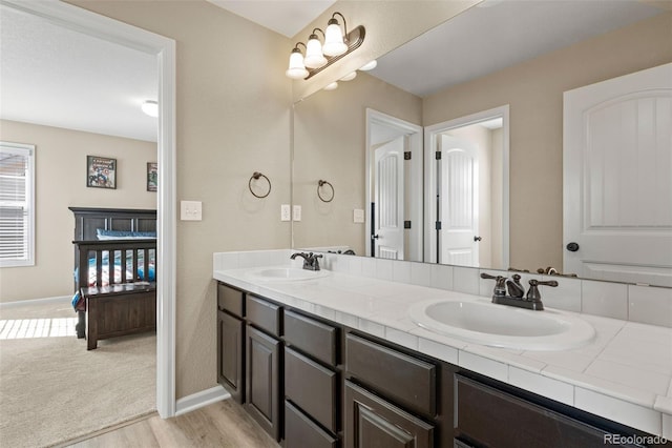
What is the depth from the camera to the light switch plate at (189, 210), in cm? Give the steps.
Opposite edges: (180, 210), (202, 210)
Actual size across the view ≈ 13.6 cm
Size in pixels = 202 - 180 = 22 px
Focal length ≈ 320 px
Depth = focal length · actual size / size in pixels = 320 · 13.6 / 22 = 197.8 cm
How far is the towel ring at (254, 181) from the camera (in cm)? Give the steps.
Opposite edges: (259, 172), (259, 198)
Actual size across the view ≈ 18.7 cm
Size in pixels = 198 - 172 = 26 px
Depth = focal length · actual size / size in pixels = 320 · 18.7 / 26 = 230.2 cm
